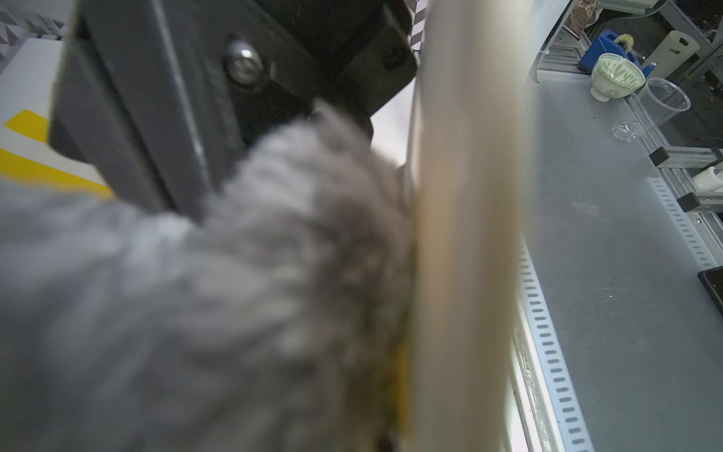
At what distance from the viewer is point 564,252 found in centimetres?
41.0

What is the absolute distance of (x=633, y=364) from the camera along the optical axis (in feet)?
1.165

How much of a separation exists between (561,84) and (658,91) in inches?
6.43

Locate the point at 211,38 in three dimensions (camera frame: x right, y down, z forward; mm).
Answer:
(-34, -38, 51)

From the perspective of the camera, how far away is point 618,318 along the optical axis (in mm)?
378

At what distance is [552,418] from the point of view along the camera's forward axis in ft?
1.039

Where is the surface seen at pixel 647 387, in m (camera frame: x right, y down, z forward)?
(0.367, 0.189, 0.346)

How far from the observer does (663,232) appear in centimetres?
45.0

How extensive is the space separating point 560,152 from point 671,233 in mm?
229

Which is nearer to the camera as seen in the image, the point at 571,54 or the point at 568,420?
the point at 568,420

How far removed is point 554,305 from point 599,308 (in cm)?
7.3

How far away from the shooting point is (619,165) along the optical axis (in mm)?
500

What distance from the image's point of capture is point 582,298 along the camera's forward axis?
38.3 cm

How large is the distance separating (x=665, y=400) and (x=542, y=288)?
0.668 ft

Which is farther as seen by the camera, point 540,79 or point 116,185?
point 540,79

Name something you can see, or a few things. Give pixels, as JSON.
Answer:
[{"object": "plate", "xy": [461, 235]}, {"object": "fluffy grey cloth", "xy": [235, 292]}]

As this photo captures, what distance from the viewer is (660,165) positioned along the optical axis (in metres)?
0.499

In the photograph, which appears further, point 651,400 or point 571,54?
point 571,54
